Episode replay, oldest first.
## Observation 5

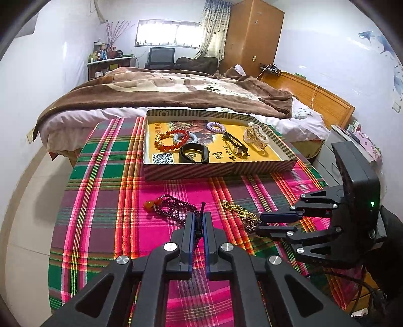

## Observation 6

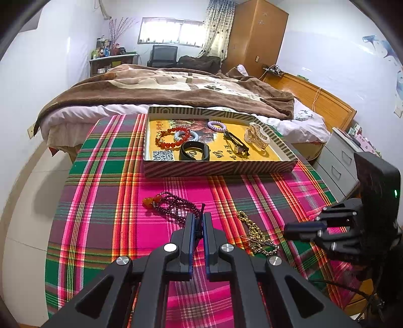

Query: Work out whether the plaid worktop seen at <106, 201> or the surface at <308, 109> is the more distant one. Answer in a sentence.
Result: The surface at <308, 109> is the more distant one.
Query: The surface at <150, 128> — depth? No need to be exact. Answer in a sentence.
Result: I'd say 344 mm.
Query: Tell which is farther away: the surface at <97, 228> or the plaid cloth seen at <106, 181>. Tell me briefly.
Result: the plaid cloth seen at <106, 181>
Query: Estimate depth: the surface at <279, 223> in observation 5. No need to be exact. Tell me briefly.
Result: Approximately 213 mm.
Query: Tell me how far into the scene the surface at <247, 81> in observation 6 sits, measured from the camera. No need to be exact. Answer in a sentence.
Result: I'd say 1458 mm.
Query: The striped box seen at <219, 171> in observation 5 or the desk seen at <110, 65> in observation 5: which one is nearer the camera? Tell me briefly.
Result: The striped box.
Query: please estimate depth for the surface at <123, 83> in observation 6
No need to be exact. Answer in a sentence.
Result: Its depth is about 677 mm.
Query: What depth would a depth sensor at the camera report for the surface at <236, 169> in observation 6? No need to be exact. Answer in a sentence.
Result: I'd estimate 265 mm.
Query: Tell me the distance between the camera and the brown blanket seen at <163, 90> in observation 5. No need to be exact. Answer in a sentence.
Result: I'd estimate 797 mm.
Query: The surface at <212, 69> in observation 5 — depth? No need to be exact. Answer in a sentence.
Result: The camera is 2092 mm from the surface at <212, 69> in observation 5.
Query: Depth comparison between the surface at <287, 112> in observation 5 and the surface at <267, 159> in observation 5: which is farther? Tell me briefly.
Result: Looks like the surface at <287, 112> in observation 5.
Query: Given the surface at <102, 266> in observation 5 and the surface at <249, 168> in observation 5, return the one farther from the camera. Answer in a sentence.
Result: My answer is the surface at <249, 168> in observation 5.
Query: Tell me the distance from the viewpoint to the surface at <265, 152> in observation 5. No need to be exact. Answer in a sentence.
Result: It's about 355 mm away.
